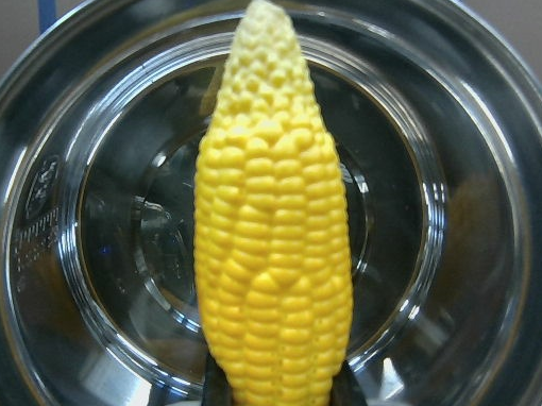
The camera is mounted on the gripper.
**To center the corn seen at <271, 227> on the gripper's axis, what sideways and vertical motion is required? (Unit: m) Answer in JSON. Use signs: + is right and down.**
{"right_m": 0.00, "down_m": -0.05}

